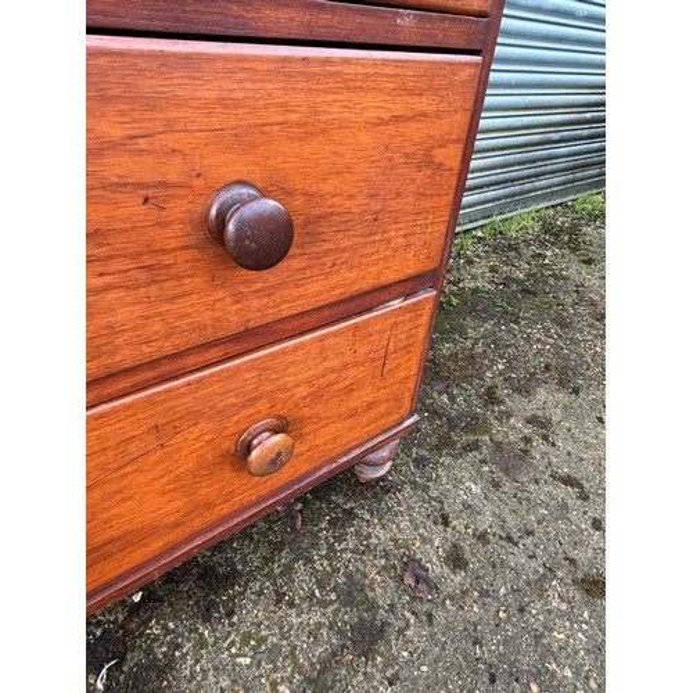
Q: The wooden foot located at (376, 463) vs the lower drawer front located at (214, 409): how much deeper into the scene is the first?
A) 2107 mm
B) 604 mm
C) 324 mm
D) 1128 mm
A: C
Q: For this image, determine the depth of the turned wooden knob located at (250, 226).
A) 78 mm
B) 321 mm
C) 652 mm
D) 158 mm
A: C
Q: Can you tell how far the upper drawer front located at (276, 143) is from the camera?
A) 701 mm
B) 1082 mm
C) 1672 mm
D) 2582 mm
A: A
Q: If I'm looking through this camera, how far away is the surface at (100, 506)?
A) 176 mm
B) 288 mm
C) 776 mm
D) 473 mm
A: C
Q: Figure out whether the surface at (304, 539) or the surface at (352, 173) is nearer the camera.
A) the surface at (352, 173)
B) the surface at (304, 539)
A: A
